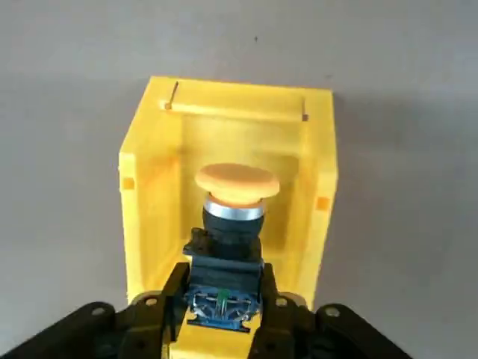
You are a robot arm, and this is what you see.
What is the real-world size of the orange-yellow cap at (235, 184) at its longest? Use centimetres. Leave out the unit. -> 3.6
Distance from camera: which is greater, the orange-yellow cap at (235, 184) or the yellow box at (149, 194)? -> yellow box
